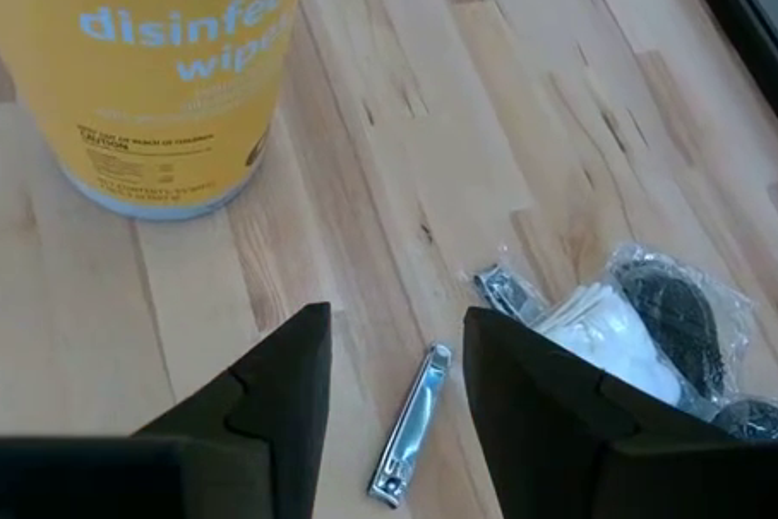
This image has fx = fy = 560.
[request] Is 40 cm more than the distance from the fingertips to the nail clipper? Format: JSON
[reply] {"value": true}
[request] Moving forward 40 cm along where it's aimed, does the hand stay short of the dark comb? Format: JSON
[reply] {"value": false}
[request] Could you work out how far sideways the hand has to go to line up with the dark comb, in centimetres? Format: JSON Positive means right.
[reply] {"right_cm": 17.7}
